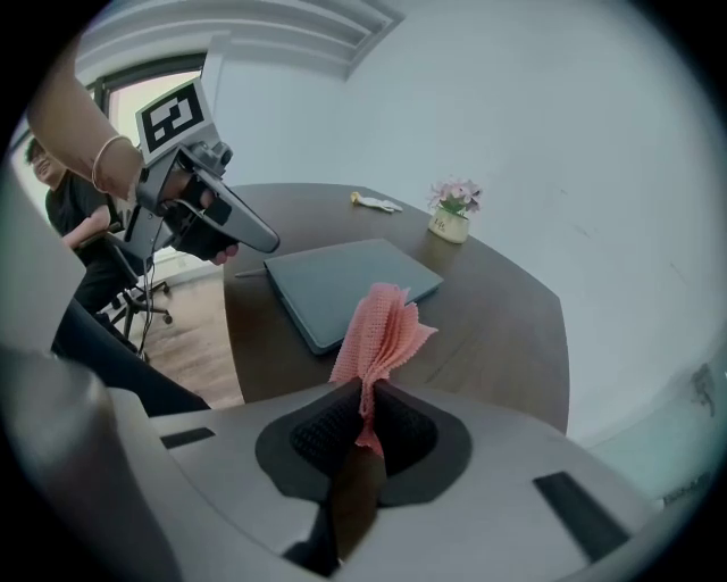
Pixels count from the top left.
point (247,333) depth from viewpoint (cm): 13.9
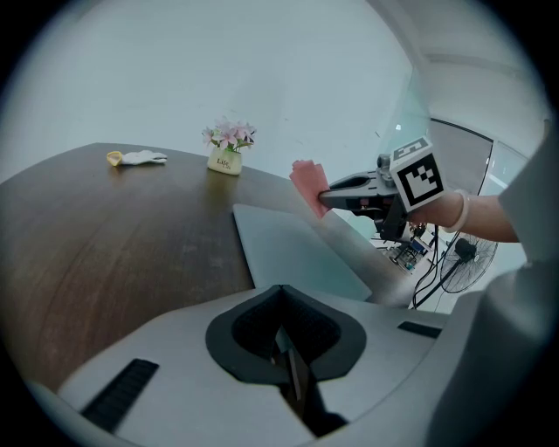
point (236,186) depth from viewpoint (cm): 36.2
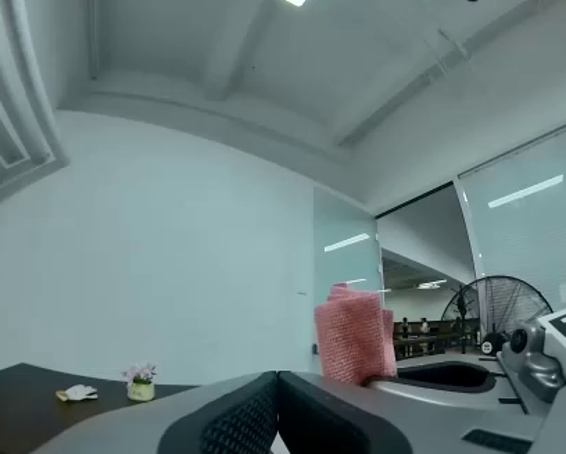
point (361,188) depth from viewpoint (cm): 277.7
